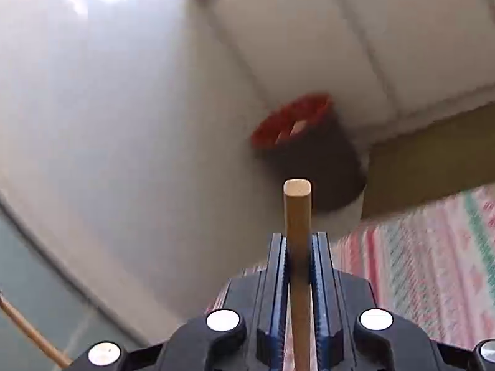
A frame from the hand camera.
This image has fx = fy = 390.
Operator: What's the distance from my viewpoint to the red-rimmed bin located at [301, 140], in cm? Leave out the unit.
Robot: 102.3
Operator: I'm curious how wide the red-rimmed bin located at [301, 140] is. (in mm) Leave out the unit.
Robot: 238
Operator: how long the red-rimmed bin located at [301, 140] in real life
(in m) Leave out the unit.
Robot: 0.361
